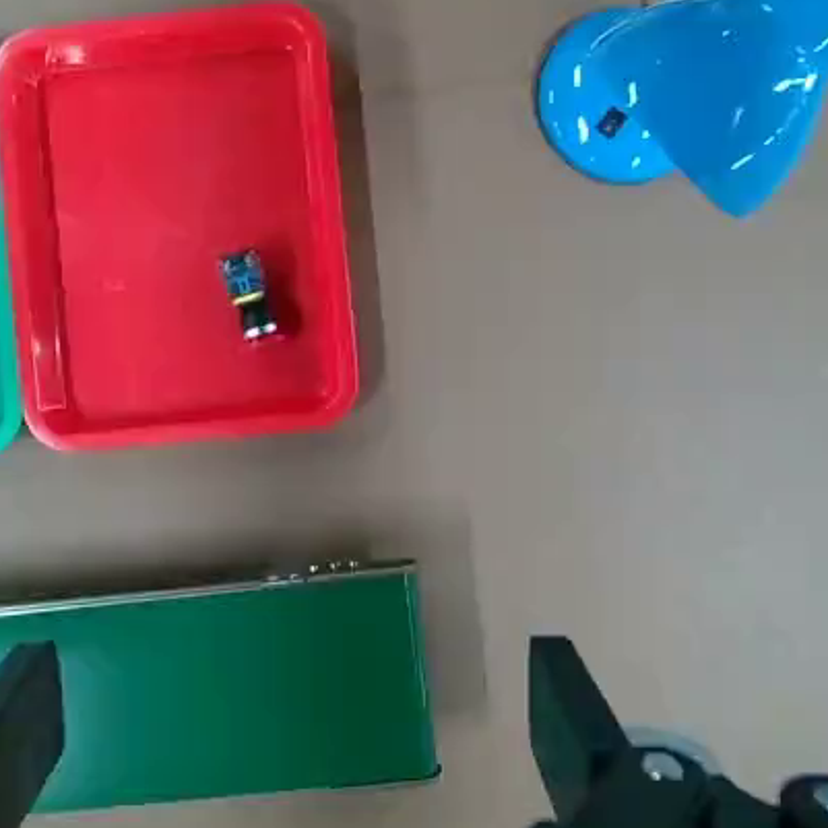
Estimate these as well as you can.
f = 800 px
Centering the tool tip on the blue lamp calls for a sideways translation of 159 mm right.
